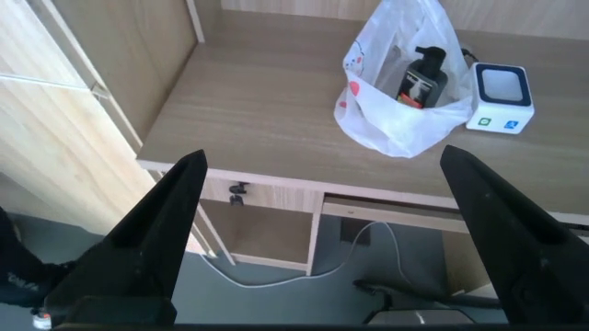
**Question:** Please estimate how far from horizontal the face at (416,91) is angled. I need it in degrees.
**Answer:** 88

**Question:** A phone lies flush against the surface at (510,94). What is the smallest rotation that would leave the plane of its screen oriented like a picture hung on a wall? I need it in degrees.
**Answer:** 84

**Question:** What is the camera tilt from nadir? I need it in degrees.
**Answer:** 35

